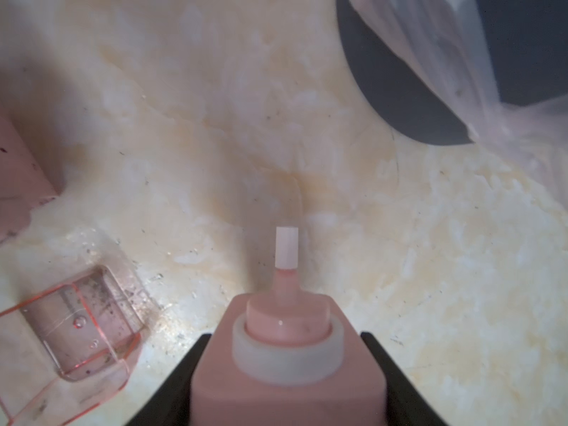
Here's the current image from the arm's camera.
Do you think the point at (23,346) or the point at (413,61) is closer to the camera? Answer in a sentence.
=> Checking the point at (23,346) against the point at (413,61), the one with less depth is the point at (413,61).
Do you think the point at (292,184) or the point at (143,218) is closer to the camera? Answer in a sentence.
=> Checking the point at (292,184) against the point at (143,218), the one with less depth is the point at (143,218).
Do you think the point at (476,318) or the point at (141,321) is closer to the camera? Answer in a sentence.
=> Checking the point at (476,318) against the point at (141,321), the one with less depth is the point at (141,321).
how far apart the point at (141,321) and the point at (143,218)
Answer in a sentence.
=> The straight-line distance between the point at (141,321) and the point at (143,218) is 6.3 cm.
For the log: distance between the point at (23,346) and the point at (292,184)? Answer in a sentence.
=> The segment joining the point at (23,346) and the point at (292,184) has a length of 18.6 cm.
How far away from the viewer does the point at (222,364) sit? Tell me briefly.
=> The point at (222,364) is at a depth of 6.7 cm.
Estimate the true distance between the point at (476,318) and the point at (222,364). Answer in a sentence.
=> Between the point at (476,318) and the point at (222,364), the distance is 27.1 cm.
